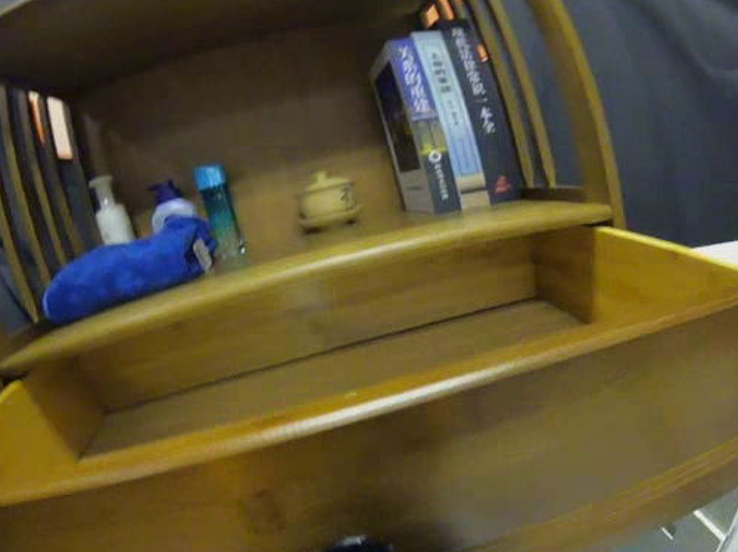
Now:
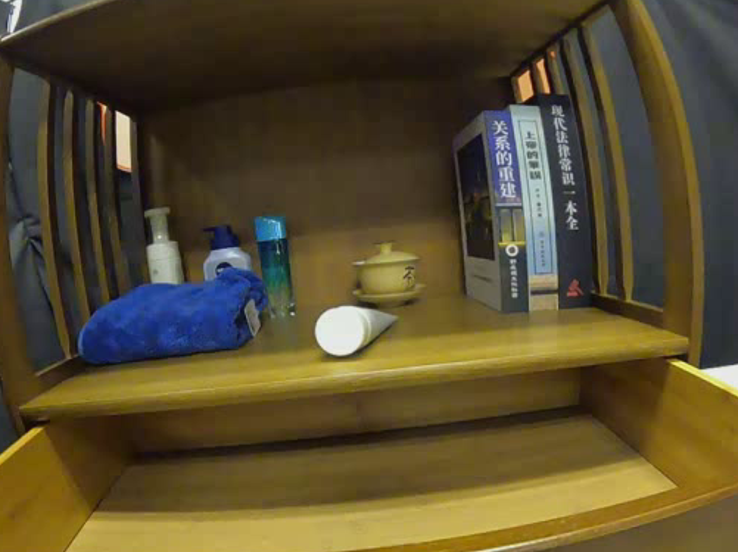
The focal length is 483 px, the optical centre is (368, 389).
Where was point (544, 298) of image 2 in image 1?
[474, 195]
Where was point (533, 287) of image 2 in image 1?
[462, 187]
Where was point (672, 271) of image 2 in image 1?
[583, 152]
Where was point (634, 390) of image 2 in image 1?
[576, 267]
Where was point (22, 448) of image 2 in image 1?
[1, 403]
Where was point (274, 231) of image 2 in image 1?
[213, 178]
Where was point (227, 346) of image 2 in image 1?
[181, 280]
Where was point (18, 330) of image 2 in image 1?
out of view
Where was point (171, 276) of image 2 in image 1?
[122, 236]
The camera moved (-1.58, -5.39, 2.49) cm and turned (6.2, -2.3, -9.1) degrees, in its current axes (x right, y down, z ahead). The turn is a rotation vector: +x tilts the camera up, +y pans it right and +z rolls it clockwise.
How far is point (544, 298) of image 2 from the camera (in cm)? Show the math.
Same point in image 1: (474, 195)
Lens distortion: too large to triangulate
Depth by eye ≈ 47.3 cm
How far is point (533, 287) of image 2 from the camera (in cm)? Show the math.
Same point in image 1: (462, 187)
Lens distortion: too large to triangulate
Depth by eye ≈ 46.9 cm
